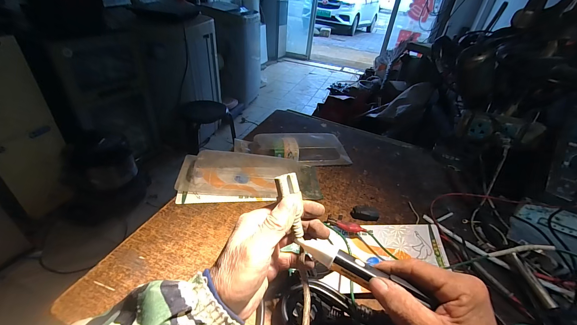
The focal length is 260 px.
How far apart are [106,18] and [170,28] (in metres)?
0.317

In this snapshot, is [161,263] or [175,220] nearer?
[161,263]

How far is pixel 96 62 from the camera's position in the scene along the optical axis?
54.34 inches

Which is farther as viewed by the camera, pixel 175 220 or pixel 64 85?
pixel 64 85

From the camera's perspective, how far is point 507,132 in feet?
1.582

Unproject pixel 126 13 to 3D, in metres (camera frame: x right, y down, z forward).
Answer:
(-0.982, -0.901, 1.560)

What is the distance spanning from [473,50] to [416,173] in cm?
25.0

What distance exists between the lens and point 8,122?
3.548 ft

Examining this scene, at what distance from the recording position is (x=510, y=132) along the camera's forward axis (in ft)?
1.576

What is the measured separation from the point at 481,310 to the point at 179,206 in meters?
0.386

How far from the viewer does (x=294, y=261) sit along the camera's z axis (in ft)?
0.983

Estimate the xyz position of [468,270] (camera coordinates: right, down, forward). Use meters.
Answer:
(0.262, 0.158, 0.375)

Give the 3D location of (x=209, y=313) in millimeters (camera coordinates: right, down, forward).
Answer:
(-65, 125, 212)

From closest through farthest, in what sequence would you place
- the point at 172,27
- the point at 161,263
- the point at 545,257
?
the point at 161,263, the point at 545,257, the point at 172,27

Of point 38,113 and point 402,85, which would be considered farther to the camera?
point 402,85

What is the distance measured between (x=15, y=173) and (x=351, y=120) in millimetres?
1883

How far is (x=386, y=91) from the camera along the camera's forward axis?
2.155 metres

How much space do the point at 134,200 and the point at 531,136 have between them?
5.471 feet

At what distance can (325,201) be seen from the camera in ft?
1.492

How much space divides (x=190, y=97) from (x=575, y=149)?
1.737 m

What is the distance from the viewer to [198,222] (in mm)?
388

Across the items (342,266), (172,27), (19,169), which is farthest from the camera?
(172,27)

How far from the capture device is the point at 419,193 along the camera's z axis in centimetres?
50.3
